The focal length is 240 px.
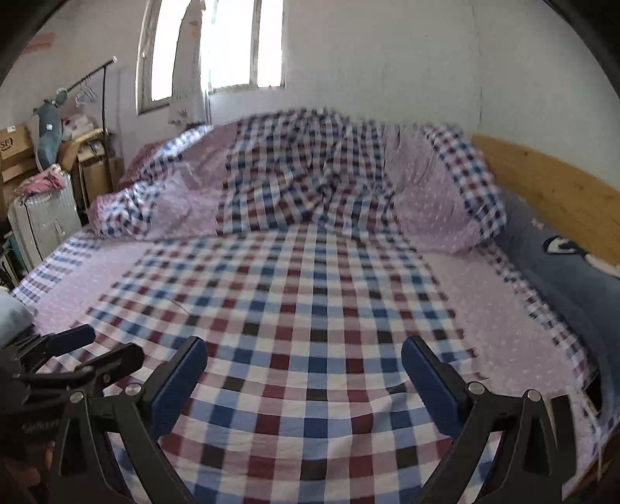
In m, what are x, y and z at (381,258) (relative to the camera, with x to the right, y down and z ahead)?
(0.176, -0.025, 0.534)

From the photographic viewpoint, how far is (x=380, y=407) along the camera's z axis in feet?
0.749

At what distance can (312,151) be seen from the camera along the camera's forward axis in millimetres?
760

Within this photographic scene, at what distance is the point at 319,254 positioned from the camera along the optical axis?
1.723 ft

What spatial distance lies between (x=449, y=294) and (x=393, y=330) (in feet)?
0.592

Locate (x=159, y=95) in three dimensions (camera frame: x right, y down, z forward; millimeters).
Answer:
(-915, -1090, 987)

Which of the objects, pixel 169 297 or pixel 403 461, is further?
pixel 169 297

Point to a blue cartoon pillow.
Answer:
(573, 268)

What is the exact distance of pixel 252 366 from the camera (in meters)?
0.286

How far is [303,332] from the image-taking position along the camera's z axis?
340 millimetres

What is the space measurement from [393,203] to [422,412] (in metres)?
0.597

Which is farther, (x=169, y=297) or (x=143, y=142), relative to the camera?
(x=143, y=142)

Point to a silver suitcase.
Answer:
(42, 220)

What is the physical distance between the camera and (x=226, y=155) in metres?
0.723

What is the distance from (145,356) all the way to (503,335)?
601 millimetres

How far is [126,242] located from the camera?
577 millimetres

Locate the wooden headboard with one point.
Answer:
(550, 185)

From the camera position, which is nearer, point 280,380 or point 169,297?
point 280,380

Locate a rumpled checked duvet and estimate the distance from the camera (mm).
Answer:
(305, 182), 709 mm

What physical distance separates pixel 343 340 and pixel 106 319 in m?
0.417

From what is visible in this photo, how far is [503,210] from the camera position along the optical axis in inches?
20.96
